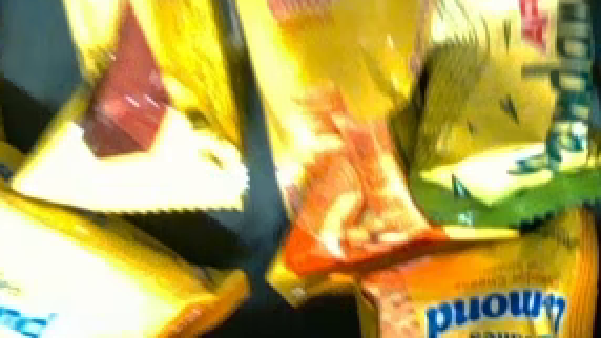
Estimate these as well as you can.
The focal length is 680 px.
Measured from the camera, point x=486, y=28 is one hundred fifty-five millimetres away.
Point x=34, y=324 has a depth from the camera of one hundred sixty-seven millimetres.
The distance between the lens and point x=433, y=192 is one hundred forty-six millimetres.
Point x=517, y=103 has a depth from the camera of one hundred forty-four millimetres.
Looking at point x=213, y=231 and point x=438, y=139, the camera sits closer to point x=438, y=139.
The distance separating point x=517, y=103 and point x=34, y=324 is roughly one hundred twenty-three millimetres.
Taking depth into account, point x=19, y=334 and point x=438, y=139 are one hundred nine millimetres apart.
